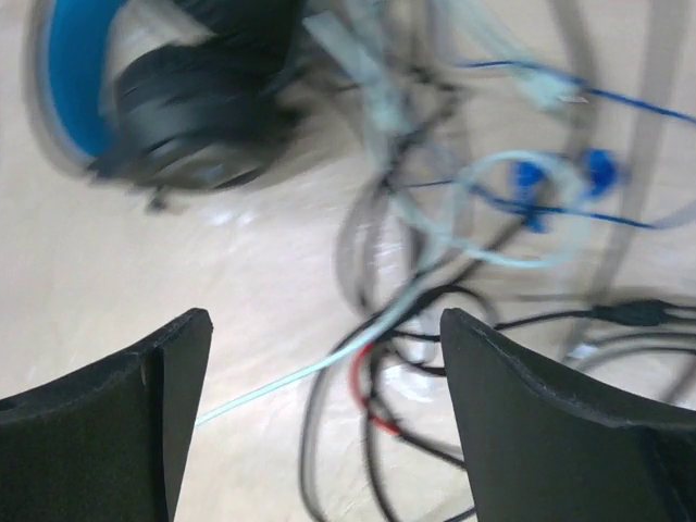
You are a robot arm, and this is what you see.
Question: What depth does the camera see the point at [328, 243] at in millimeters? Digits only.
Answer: 307

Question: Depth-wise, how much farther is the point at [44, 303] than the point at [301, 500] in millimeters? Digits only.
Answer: 71

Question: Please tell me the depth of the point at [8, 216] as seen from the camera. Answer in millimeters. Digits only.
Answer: 404

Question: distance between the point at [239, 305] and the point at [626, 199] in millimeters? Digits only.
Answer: 244

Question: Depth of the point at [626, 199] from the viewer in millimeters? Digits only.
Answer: 251

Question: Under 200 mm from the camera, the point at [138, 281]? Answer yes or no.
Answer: no

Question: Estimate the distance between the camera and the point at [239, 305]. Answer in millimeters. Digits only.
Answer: 331

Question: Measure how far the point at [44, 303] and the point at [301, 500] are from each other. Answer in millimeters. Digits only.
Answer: 274

